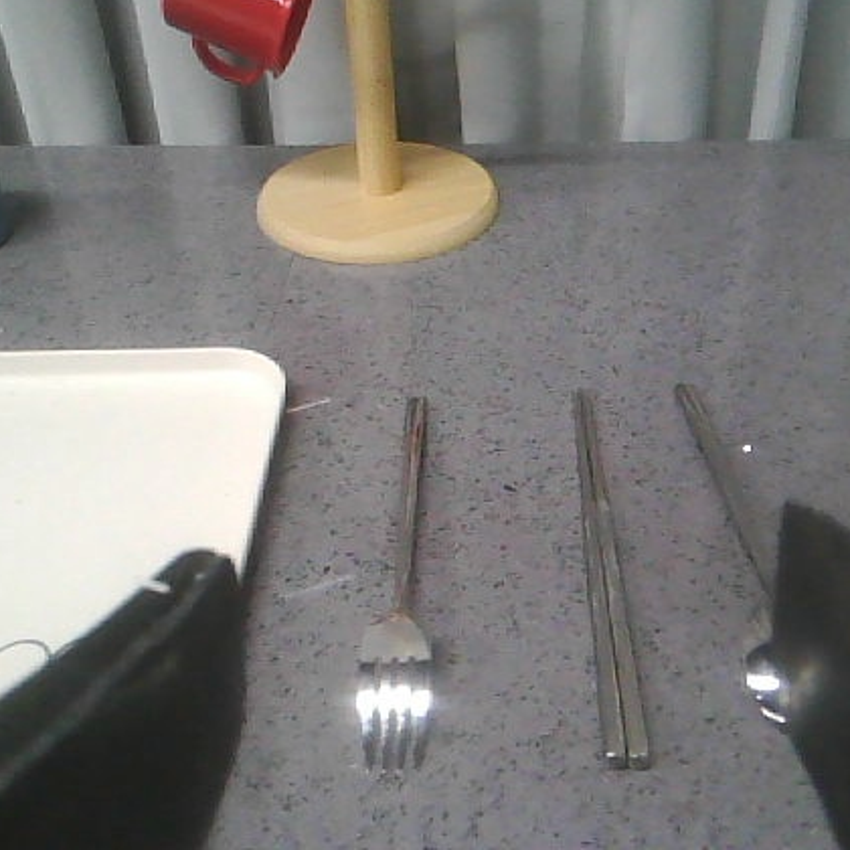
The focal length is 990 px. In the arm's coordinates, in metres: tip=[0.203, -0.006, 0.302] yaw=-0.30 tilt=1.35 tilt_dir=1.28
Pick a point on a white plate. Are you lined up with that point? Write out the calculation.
White plate: pixel (29, 484)
Spot straight below the gripper: below the picture
Gap right in the picture ≈ -0.208 m
Gap up in the picture ≈ 0.236 m
Picture right, in the arm's axes = (cos(yaw), sin(yaw)) = (cos(-0.30), sin(-0.30)) = (0.955, -0.296)
Picture up, in the arm's axes = (-sin(yaw), cos(yaw)) = (0.296, 0.955)
Move = gap right * picture right + gap up * picture up = -0.208 * (0.955, -0.296) + 0.236 * (0.296, 0.955) = (-0.129, 0.287) m
New position = tip + move = (0.203, -0.006) + (-0.129, 0.287) = (0.074, 0.281) m
Length of the move = sqrt((-0.129)^2 + 0.287^2) = 0.315 m
Lined up (within 0.02 m)? 0.315 >= 0.02, so no
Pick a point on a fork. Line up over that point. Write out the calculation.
Fork: pixel (393, 697)
Spot straight below the gripper: below the picture
Gap right in the picture ≈ -0.049 m
Gap up in the picture ≈ 0.132 m
Picture right, in the arm's axes = (cos(yaw), sin(yaw)) = (cos(-0.30), sin(-0.30)) = (0.955, -0.296)
Picture up, in the arm's axes = (-sin(yaw), cos(yaw)) = (0.296, 0.955)
Move = gap right * picture right + gap up * picture up = -0.049 * (0.955, -0.296) + 0.132 * (0.296, 0.955) = (-0.008, 0.141) m
New position = tip + move = (0.203, -0.006) + (-0.008, 0.141) = (0.195, 0.135) m
Length of the move = sqrt((-0.008)^2 + 0.141^2) = 0.141 m
Lined up to begin with (within 0.02 m)? 0.141 >= 0.02, so no
